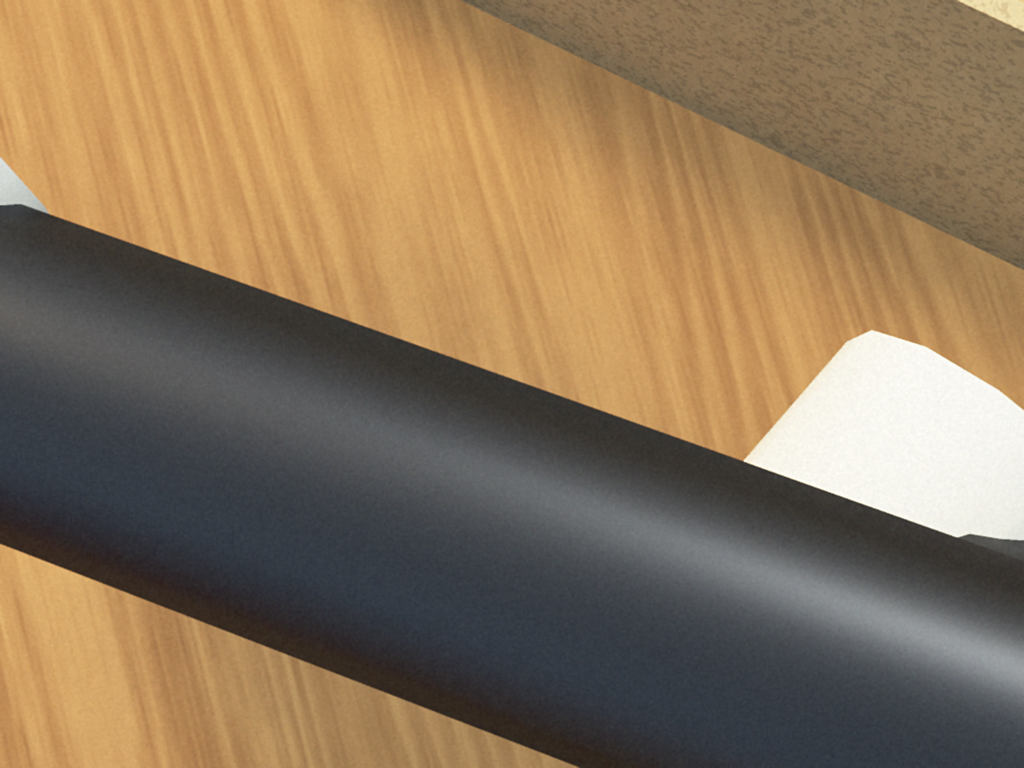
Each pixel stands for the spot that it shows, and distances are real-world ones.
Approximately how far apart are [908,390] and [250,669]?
279mm

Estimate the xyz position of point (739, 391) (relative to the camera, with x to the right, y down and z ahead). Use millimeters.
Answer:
(71, 2, 981)

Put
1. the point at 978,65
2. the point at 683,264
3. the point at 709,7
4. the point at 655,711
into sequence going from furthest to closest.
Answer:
1. the point at 683,264
2. the point at 709,7
3. the point at 978,65
4. the point at 655,711

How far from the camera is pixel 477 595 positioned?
687 millimetres

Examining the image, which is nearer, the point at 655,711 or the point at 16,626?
the point at 655,711

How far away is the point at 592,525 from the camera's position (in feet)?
2.243

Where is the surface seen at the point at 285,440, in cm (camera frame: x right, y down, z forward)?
(-5.0, 1.3, 70.0)

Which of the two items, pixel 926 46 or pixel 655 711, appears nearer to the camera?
pixel 655 711

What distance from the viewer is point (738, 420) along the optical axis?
0.978 meters

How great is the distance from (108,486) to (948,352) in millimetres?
357

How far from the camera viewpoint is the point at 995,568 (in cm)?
68.3

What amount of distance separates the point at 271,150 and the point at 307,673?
169 millimetres

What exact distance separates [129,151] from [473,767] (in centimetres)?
22.5

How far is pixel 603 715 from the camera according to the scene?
686 millimetres

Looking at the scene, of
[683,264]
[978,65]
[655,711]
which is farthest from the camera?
[683,264]

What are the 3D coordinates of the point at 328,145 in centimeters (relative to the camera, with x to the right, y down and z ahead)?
(-5.8, -7.6, 100.3)

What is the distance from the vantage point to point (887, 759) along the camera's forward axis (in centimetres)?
66.4

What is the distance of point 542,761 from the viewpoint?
0.951 meters

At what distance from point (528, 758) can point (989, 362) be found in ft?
0.622

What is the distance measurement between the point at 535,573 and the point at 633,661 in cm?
2.8

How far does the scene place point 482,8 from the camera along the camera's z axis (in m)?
1.013

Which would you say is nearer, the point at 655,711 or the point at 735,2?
the point at 655,711

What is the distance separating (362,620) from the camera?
69.9 cm
